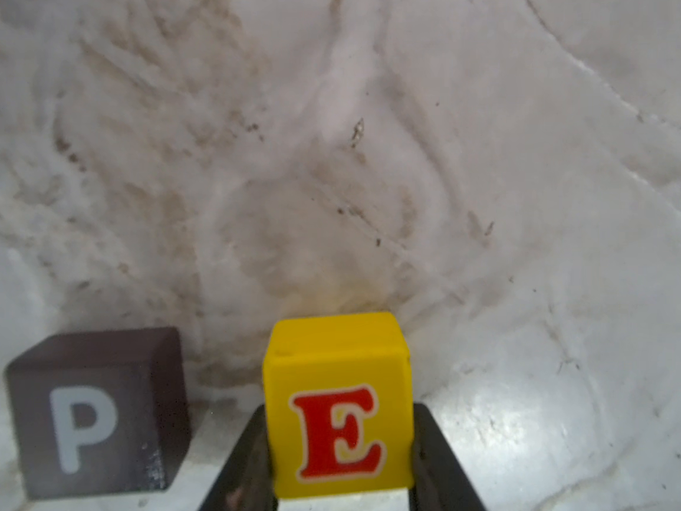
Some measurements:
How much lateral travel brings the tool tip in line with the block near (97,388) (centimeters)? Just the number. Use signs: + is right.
-5.1

